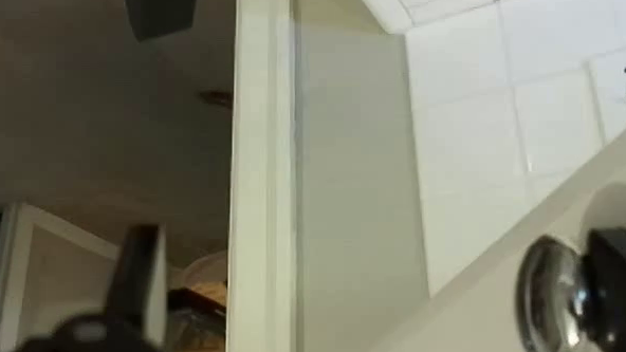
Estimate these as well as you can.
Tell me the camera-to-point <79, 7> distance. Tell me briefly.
Roughly 8.1 feet.
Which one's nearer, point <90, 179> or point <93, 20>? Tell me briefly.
It looks like point <93, 20> is nearer.
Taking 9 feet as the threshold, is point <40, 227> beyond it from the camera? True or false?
True.
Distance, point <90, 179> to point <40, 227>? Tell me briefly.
Somewhere around 2.2 feet.
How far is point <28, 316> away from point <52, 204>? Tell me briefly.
Looks like 2.0 feet.
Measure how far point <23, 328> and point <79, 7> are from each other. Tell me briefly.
roughly 7.0 feet
